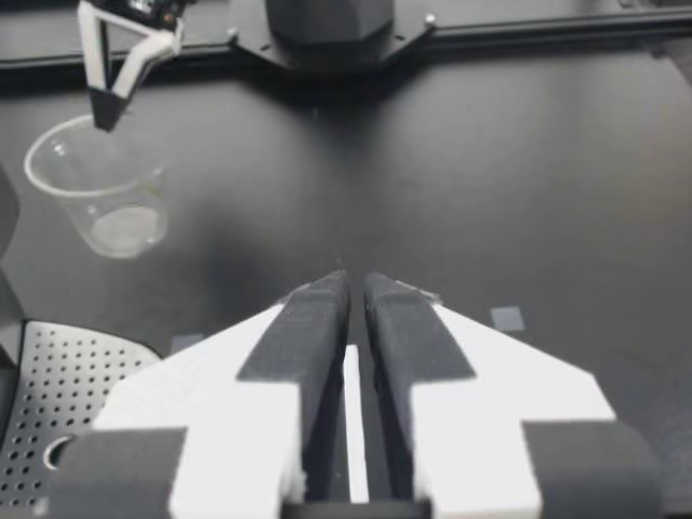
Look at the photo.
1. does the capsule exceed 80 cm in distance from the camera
not in this picture
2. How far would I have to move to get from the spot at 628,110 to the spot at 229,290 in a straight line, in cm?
36.5
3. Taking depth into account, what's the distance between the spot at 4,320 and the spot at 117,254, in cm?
9.8
